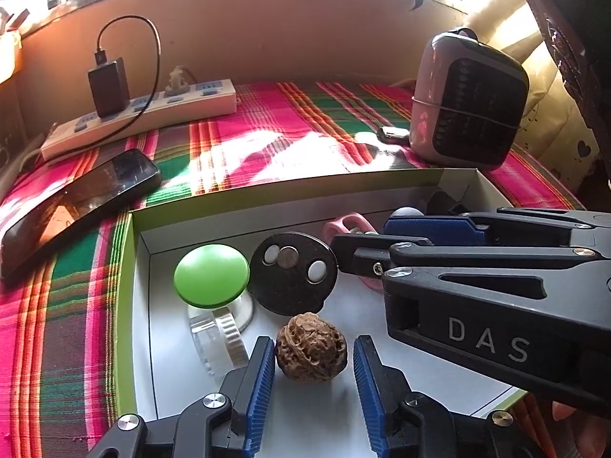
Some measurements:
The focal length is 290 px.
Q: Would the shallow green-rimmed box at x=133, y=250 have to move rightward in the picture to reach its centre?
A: yes
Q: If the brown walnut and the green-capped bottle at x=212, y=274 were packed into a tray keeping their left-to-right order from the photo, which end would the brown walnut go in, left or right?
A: right
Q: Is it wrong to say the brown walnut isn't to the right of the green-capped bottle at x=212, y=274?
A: yes
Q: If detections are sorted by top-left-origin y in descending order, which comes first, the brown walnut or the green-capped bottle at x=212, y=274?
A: the brown walnut
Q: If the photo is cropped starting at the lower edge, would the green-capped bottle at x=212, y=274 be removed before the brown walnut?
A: no
